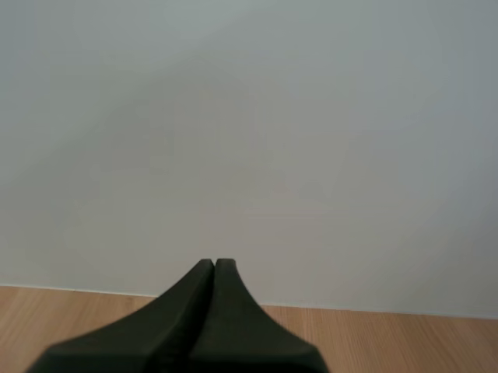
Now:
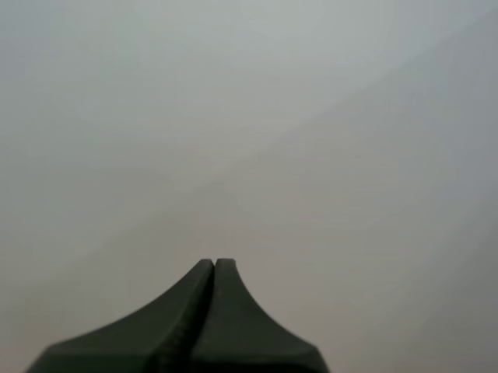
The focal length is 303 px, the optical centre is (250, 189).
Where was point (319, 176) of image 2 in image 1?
[363, 38]
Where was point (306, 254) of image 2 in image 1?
[335, 151]
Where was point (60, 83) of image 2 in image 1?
out of view
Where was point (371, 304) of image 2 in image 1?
[407, 213]
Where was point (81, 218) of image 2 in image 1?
[39, 101]
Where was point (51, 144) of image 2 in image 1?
out of view
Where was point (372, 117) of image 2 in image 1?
out of view
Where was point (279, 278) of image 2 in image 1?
[299, 181]
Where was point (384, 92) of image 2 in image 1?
out of view
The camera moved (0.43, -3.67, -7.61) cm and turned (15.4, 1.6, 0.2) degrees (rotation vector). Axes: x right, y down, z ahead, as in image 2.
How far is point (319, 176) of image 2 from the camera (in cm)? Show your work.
Same point in image 1: (363, 38)
Lens distortion: small
Corrected for the turn = (363, 38) rotated by (-15.4, -1.6, -0.2) degrees = (344, 130)
Shift in y = 130 - 176 = -46 px
Pixels from centre = 130 - 189 = -59 px
Depth = (focal length * move down - pixels from centre * move ahead) / shift = (303 * (-3.67) - (-59) * (-7.61)) / (-46) = (-1112.01 - 448.99) / (-46) = -1561 / (-46) = 33.9 cm
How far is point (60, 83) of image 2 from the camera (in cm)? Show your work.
Same point in image 1: out of view, so can't triangulate
Estimated depth ≈ 29.8 cm
